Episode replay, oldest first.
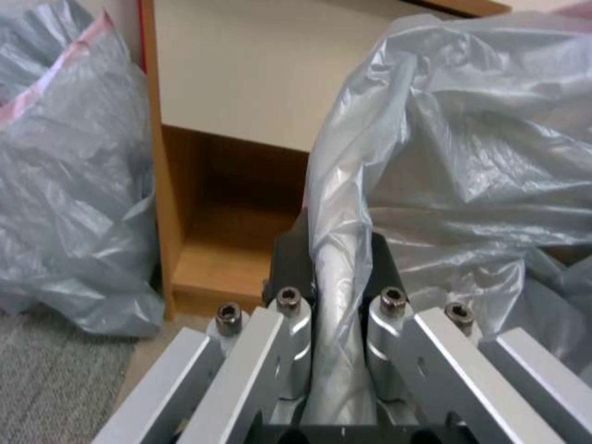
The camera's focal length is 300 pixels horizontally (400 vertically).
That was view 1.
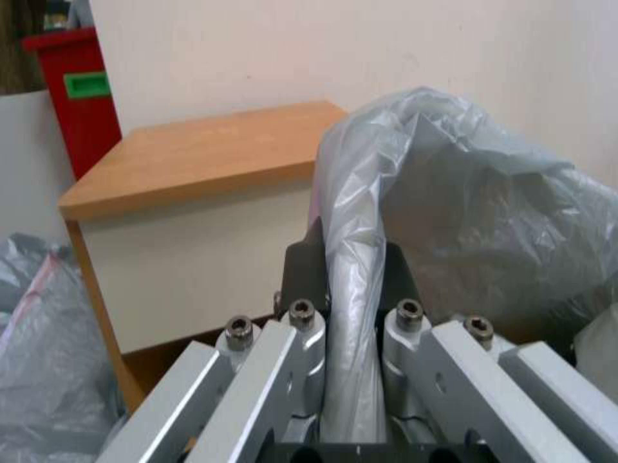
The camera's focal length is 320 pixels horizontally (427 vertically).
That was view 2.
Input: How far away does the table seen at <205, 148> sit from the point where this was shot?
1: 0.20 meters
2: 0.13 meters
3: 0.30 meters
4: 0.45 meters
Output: 4
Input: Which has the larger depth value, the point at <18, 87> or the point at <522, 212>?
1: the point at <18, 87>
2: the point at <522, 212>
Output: 1
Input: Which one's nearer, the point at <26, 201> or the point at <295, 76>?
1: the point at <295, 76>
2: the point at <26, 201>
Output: 1
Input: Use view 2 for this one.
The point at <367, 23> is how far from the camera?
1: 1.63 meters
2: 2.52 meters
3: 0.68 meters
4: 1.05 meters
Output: 3
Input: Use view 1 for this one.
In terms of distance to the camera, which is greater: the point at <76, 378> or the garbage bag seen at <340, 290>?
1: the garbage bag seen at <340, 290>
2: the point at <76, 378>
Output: 2
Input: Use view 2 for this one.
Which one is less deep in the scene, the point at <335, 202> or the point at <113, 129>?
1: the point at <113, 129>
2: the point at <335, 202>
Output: 2
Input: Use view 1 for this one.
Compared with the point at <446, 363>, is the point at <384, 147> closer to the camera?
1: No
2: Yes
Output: 1
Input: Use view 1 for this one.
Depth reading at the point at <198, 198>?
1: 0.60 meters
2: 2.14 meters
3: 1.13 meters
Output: 1
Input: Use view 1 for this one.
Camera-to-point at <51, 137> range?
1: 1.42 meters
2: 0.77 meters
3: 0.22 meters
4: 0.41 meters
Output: 4
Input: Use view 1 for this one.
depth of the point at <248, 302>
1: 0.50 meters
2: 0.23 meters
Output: 1
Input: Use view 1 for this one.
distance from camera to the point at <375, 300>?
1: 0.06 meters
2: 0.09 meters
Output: 2
